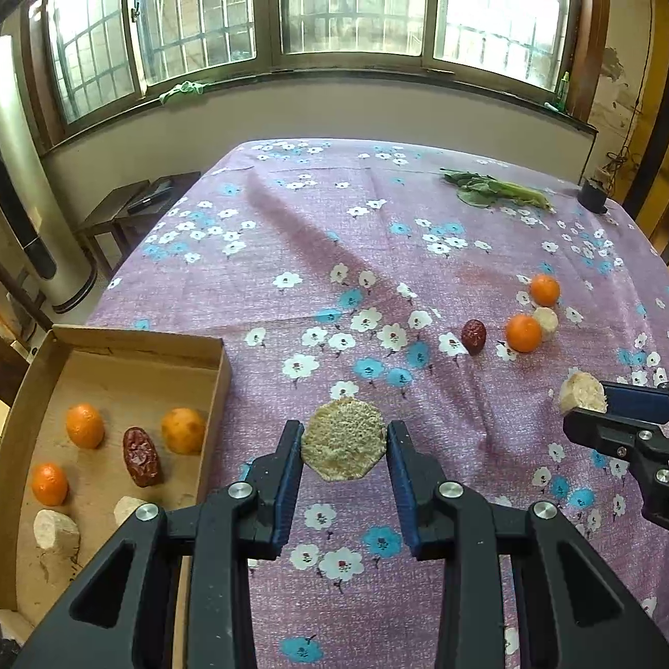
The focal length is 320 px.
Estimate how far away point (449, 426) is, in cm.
19.4
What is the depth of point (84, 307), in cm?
131.9
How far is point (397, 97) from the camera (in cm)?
89.5
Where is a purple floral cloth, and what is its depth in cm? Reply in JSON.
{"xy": [347, 247], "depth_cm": 29.1}
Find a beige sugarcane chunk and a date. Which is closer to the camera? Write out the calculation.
Beige sugarcane chunk: pixel (343, 445), depth ≈ 10.8 cm
Date: pixel (141, 456), depth ≈ 17.4 cm
Comparison: 10.8 < 17.4
Closer to the camera: beige sugarcane chunk
